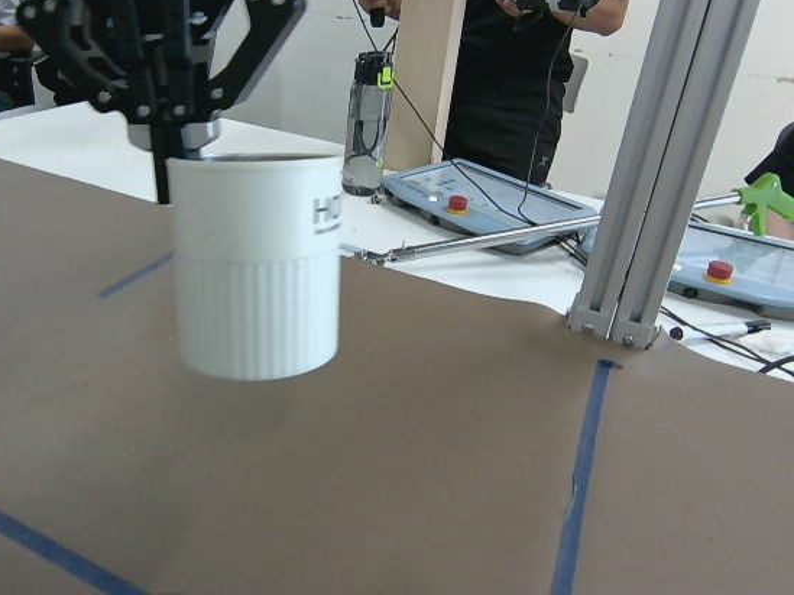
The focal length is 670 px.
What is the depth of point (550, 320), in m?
0.586
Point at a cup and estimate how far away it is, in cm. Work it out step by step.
Location: (255, 217)
Endpoints: (174, 267), (339, 267)
Apparent size = 339 − 174 = 165 px
True size ≈ 6.1 cm
Distance from the camera = focal length × true size ÷ apparent size = 670 × 6.1 ÷ 165 = 24.8 cm
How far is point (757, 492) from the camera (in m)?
0.419
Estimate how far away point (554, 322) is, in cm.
58.1
